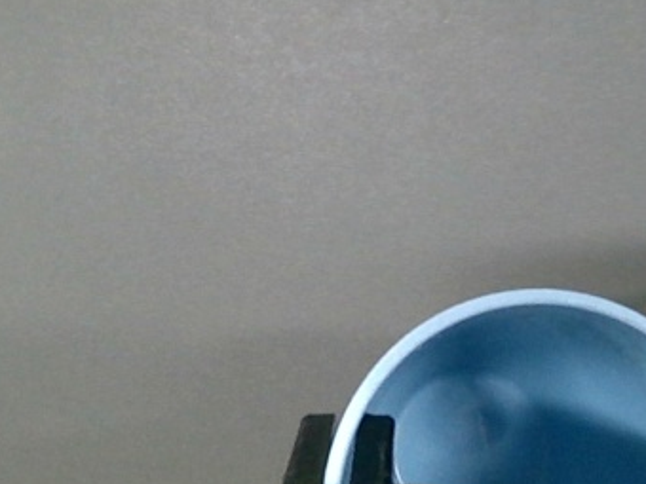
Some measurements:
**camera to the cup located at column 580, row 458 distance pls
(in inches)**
7.2 in.

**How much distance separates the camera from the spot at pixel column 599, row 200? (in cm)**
23.3 cm.

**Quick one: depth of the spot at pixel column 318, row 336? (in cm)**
26.3 cm.

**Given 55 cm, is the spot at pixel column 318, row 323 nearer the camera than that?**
Yep.

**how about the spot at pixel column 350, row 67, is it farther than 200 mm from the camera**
Yep.

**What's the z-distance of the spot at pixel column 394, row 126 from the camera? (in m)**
0.248 m.

